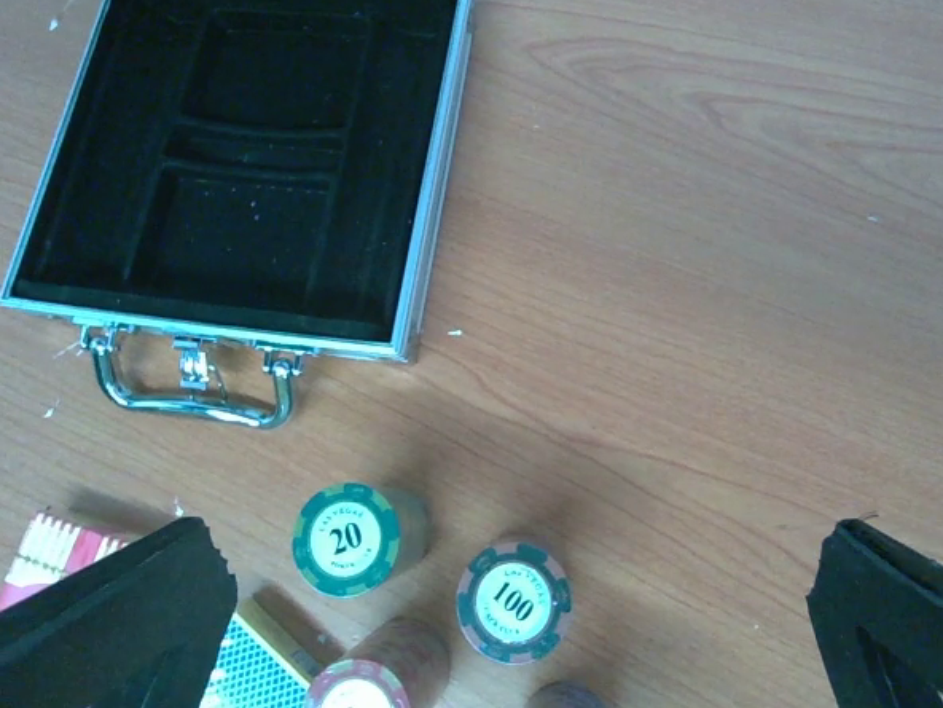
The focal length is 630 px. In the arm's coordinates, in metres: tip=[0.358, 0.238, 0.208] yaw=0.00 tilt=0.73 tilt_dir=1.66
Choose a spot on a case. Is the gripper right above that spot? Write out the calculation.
Case: at (242, 187)
Where the gripper would land: (555, 523)
Gap right in the picture ≈ -0.166 m
Gap up in the picture ≈ 0.172 m
Picture right, in the arm's axes = (cos(yaw), sin(yaw)) = (cos(0.00), sin(0.00)) = (1.000, 0.000)
Picture up, in the arm's axes = (-sin(yaw), cos(yaw)) = (0.000, 1.000)
Move = gap right * picture right + gap up * picture up = -0.166 * (1.000, 0.000) + 0.172 * (0.000, 1.000) = (-0.166, 0.172) m
Target = tip + move = (0.358, 0.238) + (-0.166, 0.172) = (0.192, 0.410) m
Length of the move = sqrt((-0.166)^2 + 0.172^2) = 0.239 m
Lined up (within 0.02 m)? 0.239 >= 0.02, so no
